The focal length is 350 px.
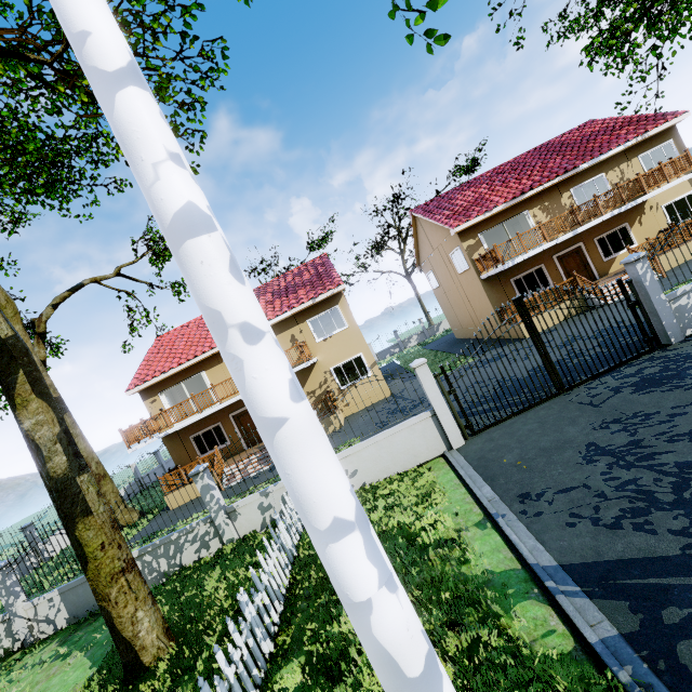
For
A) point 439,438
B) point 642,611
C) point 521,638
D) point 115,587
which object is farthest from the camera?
point 439,438

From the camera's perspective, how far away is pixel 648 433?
613 cm

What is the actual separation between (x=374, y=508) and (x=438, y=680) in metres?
6.95

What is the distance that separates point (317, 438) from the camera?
1.42m

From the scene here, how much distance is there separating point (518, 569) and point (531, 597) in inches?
19.1

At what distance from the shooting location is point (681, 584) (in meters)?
3.62

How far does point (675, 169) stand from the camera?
16.0 m

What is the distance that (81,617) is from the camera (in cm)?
973

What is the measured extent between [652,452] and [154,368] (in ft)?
71.5

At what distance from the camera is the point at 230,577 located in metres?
7.50

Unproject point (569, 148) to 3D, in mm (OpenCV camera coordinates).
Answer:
(13259, -11718, 20547)

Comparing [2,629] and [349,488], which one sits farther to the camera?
[2,629]

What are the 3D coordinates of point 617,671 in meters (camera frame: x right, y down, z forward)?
(2.48, 2.98, 3.16)

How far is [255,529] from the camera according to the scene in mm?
9516

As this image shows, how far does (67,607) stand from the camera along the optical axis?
31.9ft

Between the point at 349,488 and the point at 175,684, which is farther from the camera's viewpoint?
the point at 175,684

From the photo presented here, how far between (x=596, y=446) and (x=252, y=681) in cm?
679

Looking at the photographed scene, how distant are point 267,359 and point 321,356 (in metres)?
18.2

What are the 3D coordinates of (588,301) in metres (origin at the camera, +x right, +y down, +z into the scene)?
(11.96, -2.21, 17.05)

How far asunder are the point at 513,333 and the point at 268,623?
56.4 ft

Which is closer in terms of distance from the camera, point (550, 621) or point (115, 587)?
point (550, 621)

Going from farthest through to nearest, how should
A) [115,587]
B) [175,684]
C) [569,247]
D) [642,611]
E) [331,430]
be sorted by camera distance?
1. [569,247]
2. [331,430]
3. [115,587]
4. [175,684]
5. [642,611]

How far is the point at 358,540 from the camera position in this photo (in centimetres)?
139
